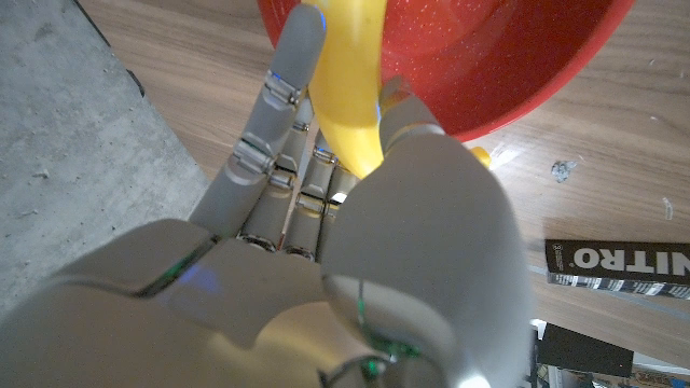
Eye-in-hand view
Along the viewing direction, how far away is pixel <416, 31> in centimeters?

About 16.6 centimetres.

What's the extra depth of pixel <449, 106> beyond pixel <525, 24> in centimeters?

About 3.8 centimetres.

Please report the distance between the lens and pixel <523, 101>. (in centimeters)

About 12.7 centimetres.

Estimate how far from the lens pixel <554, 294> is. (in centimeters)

About 45.2 centimetres.

